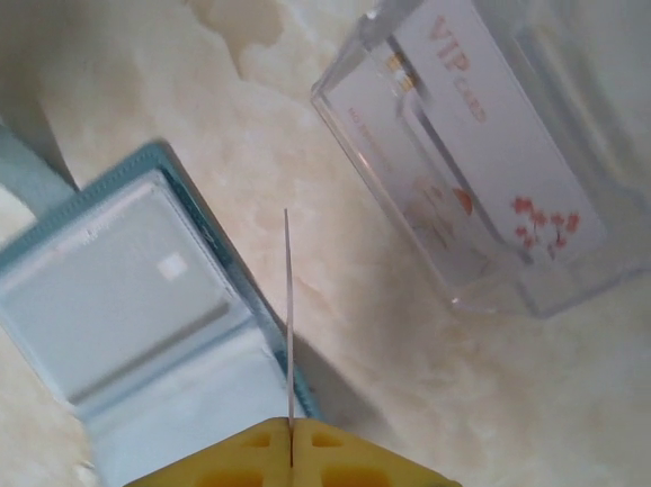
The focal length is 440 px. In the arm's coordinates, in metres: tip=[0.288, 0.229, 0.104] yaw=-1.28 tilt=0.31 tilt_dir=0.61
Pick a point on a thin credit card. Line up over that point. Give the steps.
Thin credit card: at (288, 316)
Spot straight below the gripper: (313, 323)
Offset right in the picture ≈ -0.011 m
Offset up in the picture ≈ 0.003 m
Picture right, in the arm's axes = (cos(yaw), sin(yaw)) = (cos(-1.28), sin(-1.28)) = (0.287, -0.958)
Picture up, in the arm's axes = (-sin(yaw), cos(yaw)) = (0.958, 0.287)
Move = offset right * picture right + offset up * picture up = -0.011 * (0.287, -0.958) + 0.003 * (0.958, 0.287) = (0.000, 0.011) m
New position = tip + move = (0.288, 0.229) + (0.000, 0.011) = (0.288, 0.240) m
Length of the move = sqrt(0.000^2 + 0.011^2) = 0.011 m
Lined up to begin with (within 0.02 m)? 0.011 < 0.02, so yes
